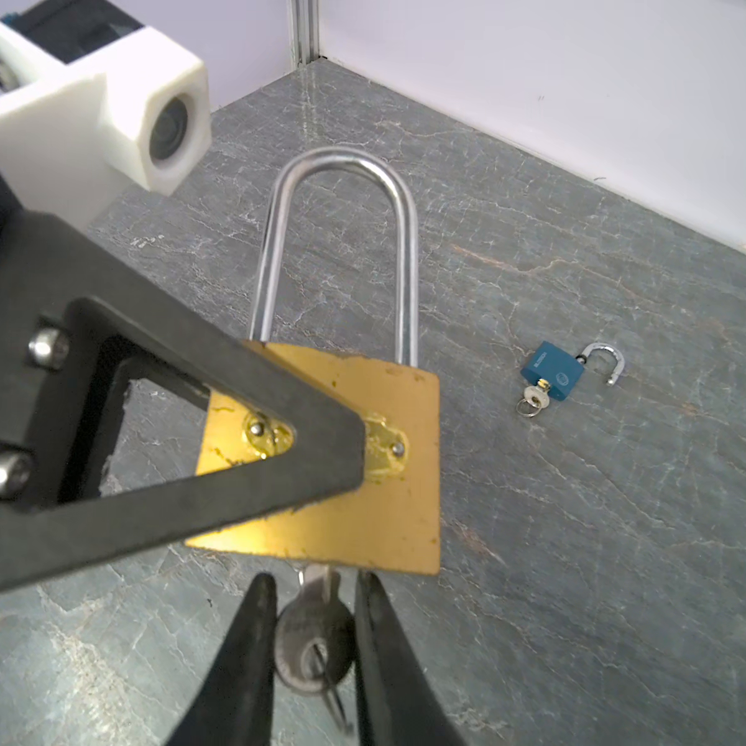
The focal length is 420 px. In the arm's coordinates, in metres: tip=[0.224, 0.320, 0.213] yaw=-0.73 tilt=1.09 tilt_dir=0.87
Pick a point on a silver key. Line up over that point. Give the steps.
Silver key: at (313, 635)
Spot straight below the gripper: (307, 597)
Offset right in the picture ≈ 0.002 m
Offset up in the picture ≈ -0.008 m
Picture right, in the arm's axes = (cos(yaw), sin(yaw)) = (cos(-0.73), sin(-0.73)) = (0.745, -0.667)
Picture up, in the arm's axes = (-sin(yaw), cos(yaw)) = (0.667, 0.745)
Move = offset right · picture right + offset up · picture up = 0.002 · (0.745, -0.667) + (-0.008) · (0.667, 0.745) = (-0.004, -0.007) m
Goal = tip + move = (0.224, 0.320) + (-0.004, -0.007) = (0.220, 0.313) m
Distance to move = √((-0.004)² + (-0.007)²) = 0.008 m
Lined up already (within 0.02 m)? 0.008 < 0.02, so yes
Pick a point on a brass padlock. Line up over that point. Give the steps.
Brass padlock: at (354, 511)
Spot straight below the gripper: (307, 597)
Offset right in the picture ≈ 0.011 m
Offset up in the picture ≈ 0.014 m
Picture right, in the arm's axes = (cos(yaw), sin(yaw)) = (cos(-0.73), sin(-0.73)) = (0.745, -0.667)
Picture up, in the arm's axes = (-sin(yaw), cos(yaw)) = (0.667, 0.745)
Move = offset right · picture right + offset up · picture up = 0.011 · (0.745, -0.667) + 0.014 · (0.667, 0.745) = (0.018, 0.003) m
Goal = tip + move = (0.224, 0.320) + (0.018, 0.003) = (0.242, 0.323) m
Distance to move = √(0.018² + 0.003²) = 0.018 m
Lined up already (within 0.02 m)? 0.018 < 0.02, so yes
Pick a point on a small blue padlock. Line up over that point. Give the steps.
Small blue padlock: at (552, 368)
Spot straight below the gripper: (307, 597)
Offset right in the picture ≈ 0.189 m
Offset up in the picture ≈ 0.176 m
Picture right, in the arm's axes = (cos(yaw), sin(yaw)) = (cos(-0.73), sin(-0.73)) = (0.745, -0.667)
Picture up, in the arm's axes = (-sin(yaw), cos(yaw)) = (0.667, 0.745)
Move = offset right · picture right + offset up · picture up = 0.189 · (0.745, -0.667) + 0.176 · (0.667, 0.745) = (0.258, 0.005) m
Goal = tip + move = (0.224, 0.320) + (0.258, 0.005) = (0.482, 0.325) m
Distance to move = √(0.258² + 0.005²) = 0.258 m
Lined up already (within 0.02 m)? 0.258 ≥ 0.02, so no
